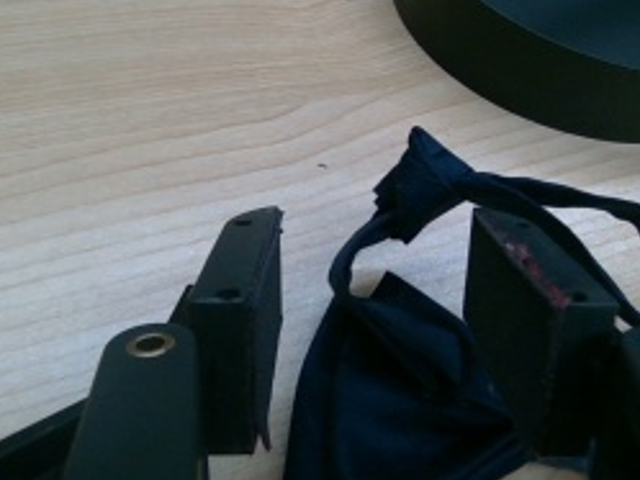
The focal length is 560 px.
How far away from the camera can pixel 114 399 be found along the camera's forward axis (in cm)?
6.1

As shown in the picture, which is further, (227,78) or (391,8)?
(391,8)

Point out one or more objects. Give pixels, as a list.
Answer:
- dark navy bow tie (394, 417)

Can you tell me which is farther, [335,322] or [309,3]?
[309,3]

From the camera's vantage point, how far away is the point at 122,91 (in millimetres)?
177

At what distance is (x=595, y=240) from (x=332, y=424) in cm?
10.6

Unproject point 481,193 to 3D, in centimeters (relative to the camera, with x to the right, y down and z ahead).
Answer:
(3.0, -0.9, 10.4)

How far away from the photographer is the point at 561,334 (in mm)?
72

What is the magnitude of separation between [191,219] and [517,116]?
0.114 m

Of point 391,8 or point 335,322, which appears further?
point 391,8

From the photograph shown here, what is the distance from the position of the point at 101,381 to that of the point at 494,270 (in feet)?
0.199

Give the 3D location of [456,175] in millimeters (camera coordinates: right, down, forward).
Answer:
(25, -12, 103)

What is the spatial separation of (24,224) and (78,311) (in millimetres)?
31

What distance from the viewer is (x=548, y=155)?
0.181m

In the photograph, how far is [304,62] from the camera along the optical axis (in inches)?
7.54

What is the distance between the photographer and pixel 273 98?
18.2 cm

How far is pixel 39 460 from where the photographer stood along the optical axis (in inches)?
2.54

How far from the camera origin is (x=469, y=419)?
0.103m
